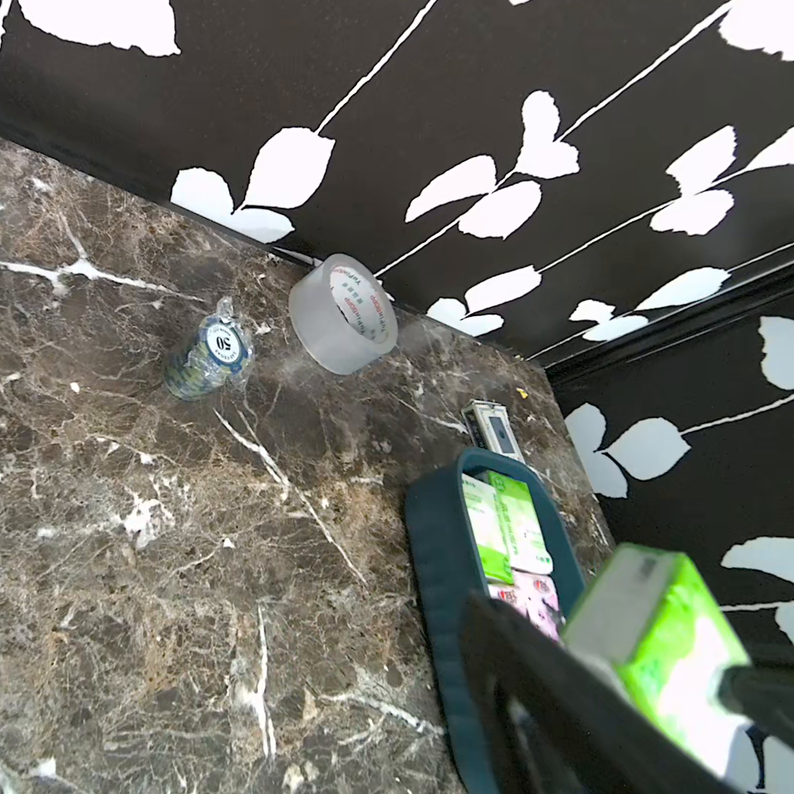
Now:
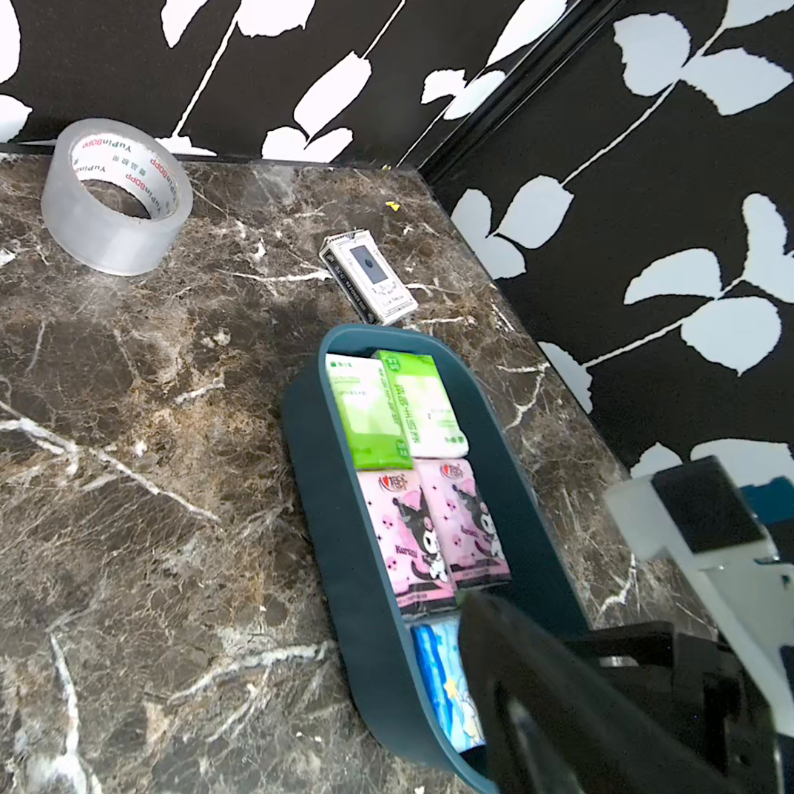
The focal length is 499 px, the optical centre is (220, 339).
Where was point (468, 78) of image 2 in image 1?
[615, 313]
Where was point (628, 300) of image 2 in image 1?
[726, 563]
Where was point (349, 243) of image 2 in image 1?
[489, 412]
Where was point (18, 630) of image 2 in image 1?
[241, 591]
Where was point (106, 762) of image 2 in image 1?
[278, 715]
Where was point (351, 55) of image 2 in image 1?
[528, 268]
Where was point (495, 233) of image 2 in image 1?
[604, 451]
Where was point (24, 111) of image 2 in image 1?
[289, 229]
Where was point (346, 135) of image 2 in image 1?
[498, 322]
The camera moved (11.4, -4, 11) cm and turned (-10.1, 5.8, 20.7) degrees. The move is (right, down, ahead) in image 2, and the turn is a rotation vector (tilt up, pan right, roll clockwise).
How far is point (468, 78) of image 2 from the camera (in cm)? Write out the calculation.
Match in image 1: (615, 313)
Lens distortion: small, but non-square pixels can throw off triangulation
Estimated depth ~ 61.9 cm
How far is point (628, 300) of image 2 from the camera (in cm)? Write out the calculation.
Match in image 1: (726, 563)
Lens distortion: small, but non-square pixels can throw off triangulation
Estimated depth ~ 62.0 cm
